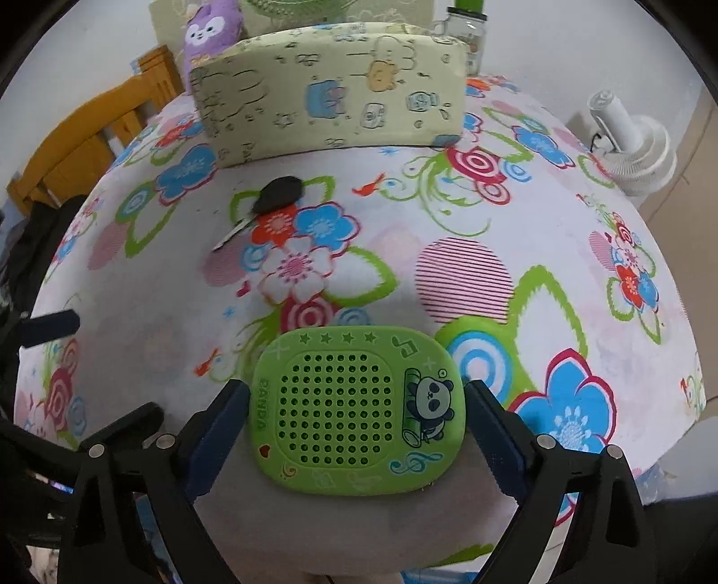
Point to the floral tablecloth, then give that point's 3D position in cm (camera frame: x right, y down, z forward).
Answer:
(404, 215), at (2.9, -5.6, 16.1)

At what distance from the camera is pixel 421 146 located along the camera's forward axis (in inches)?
7.84

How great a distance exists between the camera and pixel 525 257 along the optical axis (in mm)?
146

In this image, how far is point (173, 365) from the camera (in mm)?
121

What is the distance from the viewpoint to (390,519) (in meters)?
0.089

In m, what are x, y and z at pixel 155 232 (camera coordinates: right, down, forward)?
(-0.157, -0.059, 0.168)

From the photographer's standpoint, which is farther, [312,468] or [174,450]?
[312,468]

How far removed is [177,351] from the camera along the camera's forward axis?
12.5cm

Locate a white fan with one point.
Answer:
[633,143]

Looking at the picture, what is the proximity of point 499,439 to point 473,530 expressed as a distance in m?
0.056

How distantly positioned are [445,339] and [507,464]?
0.224 feet

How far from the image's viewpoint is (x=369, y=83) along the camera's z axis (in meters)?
0.142

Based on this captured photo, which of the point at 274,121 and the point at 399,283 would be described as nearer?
the point at 399,283

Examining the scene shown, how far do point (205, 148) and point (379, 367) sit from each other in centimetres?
27.5

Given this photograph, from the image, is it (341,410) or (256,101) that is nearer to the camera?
(341,410)

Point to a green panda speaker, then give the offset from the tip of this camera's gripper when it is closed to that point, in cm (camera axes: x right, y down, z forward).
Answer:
[356, 411], offset (-0.1, 0.4, -2.7)

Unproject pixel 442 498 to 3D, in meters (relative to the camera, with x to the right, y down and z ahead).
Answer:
(0.036, 0.080, 0.092)

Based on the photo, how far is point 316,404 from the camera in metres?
0.106

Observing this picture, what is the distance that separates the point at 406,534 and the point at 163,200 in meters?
0.287

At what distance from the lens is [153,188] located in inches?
7.78
